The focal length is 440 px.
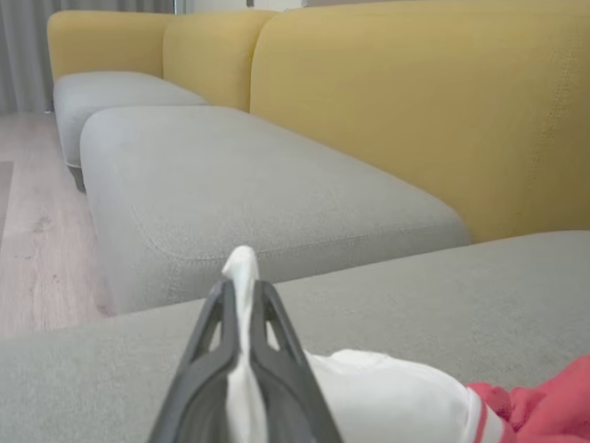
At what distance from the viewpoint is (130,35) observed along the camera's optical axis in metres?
2.431

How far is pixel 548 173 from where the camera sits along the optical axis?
0.746 metres

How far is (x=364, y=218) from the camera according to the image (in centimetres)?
67.6

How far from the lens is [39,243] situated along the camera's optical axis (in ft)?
3.982

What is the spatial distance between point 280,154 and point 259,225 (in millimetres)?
320

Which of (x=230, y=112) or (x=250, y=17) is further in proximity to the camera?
(x=250, y=17)

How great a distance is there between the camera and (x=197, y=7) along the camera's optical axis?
2.855 meters

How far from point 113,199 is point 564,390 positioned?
723 millimetres

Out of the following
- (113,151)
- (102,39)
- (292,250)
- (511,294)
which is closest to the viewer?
(511,294)

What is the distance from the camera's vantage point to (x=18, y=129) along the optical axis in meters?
2.499

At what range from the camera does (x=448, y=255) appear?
537 mm

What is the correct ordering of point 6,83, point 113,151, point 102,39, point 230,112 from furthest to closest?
point 6,83 > point 102,39 > point 230,112 > point 113,151

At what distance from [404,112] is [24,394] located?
34.25 inches

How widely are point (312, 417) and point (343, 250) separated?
1.860ft

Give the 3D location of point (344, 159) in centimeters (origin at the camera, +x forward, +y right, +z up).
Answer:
(95.0, 10.2, 12.8)

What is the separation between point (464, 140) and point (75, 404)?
77.0cm

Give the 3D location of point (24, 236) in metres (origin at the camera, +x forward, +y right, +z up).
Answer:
(1.247, -0.834, -0.042)

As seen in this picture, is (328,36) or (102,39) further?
(102,39)

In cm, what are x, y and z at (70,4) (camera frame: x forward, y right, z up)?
(295.7, -156.2, 152.5)

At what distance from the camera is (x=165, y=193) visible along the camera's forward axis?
687 millimetres

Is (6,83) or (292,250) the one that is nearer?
(292,250)

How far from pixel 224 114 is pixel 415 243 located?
0.812 metres

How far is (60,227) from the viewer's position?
1.329 metres
